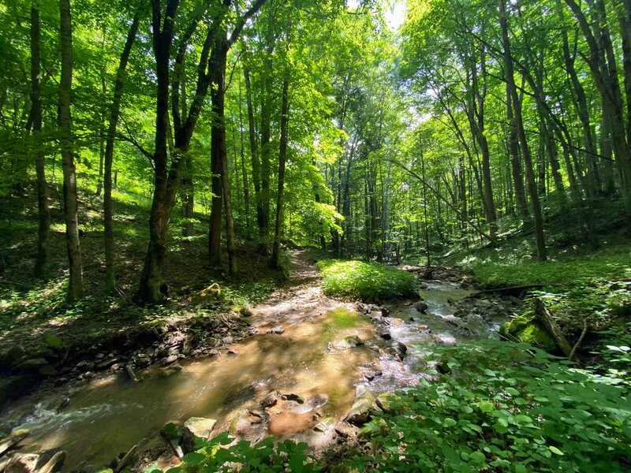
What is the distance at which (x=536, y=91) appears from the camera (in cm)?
982

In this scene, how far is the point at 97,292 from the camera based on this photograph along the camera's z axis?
6789mm

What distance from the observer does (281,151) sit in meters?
10.8

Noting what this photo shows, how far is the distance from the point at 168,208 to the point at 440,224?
2092 cm

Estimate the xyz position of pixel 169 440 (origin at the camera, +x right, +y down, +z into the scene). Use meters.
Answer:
(-1.65, 2.31, 3.02)

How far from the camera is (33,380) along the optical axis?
420cm

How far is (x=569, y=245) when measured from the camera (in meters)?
10.3

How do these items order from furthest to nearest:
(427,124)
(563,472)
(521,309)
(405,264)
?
(405,264)
(427,124)
(521,309)
(563,472)

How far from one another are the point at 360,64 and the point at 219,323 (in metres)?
17.7

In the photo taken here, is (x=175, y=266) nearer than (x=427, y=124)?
Yes

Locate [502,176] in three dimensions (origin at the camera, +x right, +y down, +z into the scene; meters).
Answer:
(18.35, -5.83, 26.19)

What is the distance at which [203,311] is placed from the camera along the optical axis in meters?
6.60

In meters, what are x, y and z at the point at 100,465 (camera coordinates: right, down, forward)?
(-2.22, 2.37, 2.76)

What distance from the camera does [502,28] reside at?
9266 mm

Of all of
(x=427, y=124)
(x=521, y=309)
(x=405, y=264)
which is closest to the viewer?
(x=521, y=309)

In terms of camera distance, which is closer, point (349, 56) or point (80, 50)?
point (80, 50)

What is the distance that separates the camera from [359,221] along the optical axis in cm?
2512

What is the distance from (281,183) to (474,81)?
1169 centimetres

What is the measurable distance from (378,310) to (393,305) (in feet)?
2.95

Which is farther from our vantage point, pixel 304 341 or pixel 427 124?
pixel 427 124

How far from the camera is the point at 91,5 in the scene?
6.68 m

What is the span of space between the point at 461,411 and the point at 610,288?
5.30 meters

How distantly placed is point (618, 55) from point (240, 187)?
20427mm
